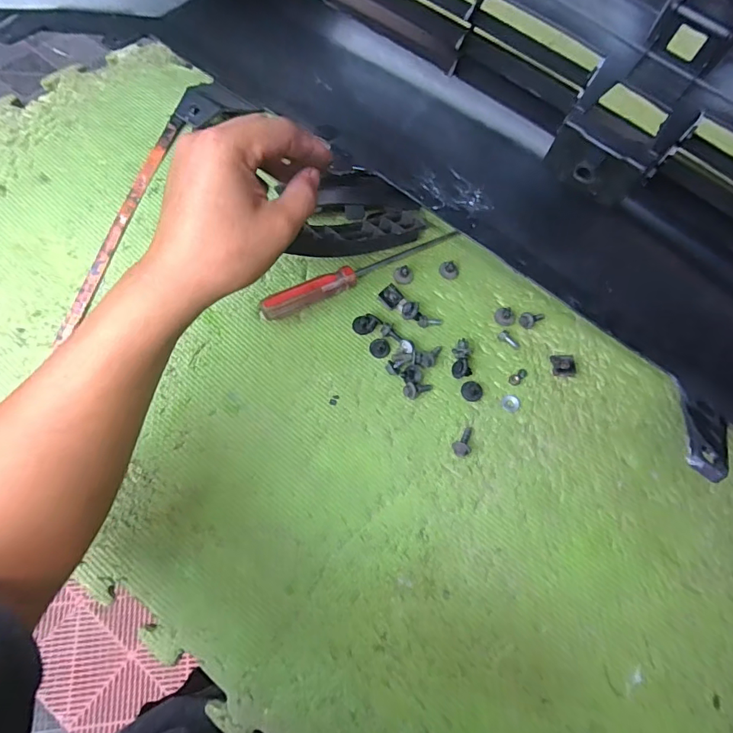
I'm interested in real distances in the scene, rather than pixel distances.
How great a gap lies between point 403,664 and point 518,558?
0.12 metres

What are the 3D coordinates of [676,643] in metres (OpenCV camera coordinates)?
(0.232, 0.207, 0.341)

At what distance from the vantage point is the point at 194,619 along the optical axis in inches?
14.45

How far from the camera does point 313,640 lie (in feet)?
1.18

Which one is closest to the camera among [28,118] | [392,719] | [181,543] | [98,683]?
[392,719]

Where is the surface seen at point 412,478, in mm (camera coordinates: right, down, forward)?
(40, 96, 394)

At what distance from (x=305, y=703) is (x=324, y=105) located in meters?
0.56

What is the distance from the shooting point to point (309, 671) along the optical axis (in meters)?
0.35

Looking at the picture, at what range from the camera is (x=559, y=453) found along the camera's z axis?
39.9 centimetres

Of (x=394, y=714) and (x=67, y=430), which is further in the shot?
(x=394, y=714)

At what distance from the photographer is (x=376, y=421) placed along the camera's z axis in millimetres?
412

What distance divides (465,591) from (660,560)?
0.16 metres

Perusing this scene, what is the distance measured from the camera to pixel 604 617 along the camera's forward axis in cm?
35.0

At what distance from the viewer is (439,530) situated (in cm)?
37.9

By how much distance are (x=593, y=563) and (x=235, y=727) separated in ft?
1.00

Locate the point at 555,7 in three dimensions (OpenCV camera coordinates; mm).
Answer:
(145, -276, 351)

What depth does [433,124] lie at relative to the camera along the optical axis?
479 millimetres

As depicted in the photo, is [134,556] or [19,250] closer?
[134,556]

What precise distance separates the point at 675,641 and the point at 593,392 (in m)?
0.20

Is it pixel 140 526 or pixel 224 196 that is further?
pixel 140 526

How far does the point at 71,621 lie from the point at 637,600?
134.8 centimetres

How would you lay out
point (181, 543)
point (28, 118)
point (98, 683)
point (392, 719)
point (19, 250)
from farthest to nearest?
point (98, 683) > point (28, 118) > point (19, 250) > point (181, 543) > point (392, 719)

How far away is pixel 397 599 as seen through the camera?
1.194 feet
